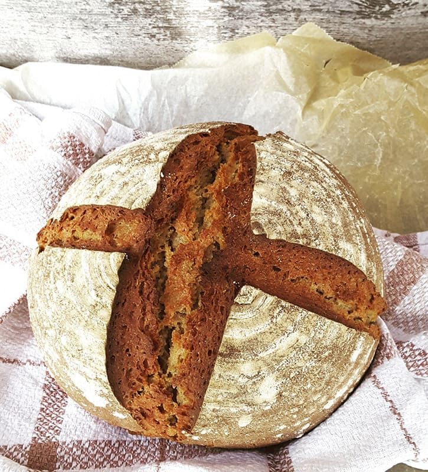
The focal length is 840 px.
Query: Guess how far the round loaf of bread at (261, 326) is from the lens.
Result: about 494 mm
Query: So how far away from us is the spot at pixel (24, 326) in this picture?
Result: about 610 mm
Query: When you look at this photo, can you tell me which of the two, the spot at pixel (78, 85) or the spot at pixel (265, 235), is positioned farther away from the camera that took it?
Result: the spot at pixel (78, 85)
